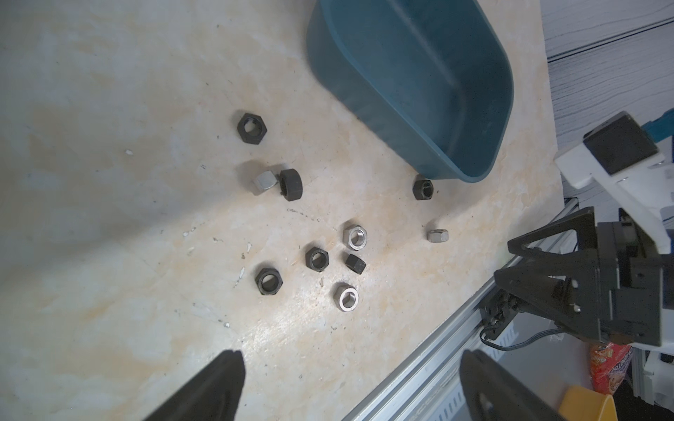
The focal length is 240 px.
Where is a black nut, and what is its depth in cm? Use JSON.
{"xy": [251, 136], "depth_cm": 19.7}
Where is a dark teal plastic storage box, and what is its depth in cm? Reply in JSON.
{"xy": [410, 60], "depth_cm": 28.6}
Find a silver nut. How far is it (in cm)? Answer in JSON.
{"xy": [354, 233], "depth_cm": 25.6}
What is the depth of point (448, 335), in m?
0.340
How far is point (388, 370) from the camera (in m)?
0.289
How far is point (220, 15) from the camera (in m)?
0.191
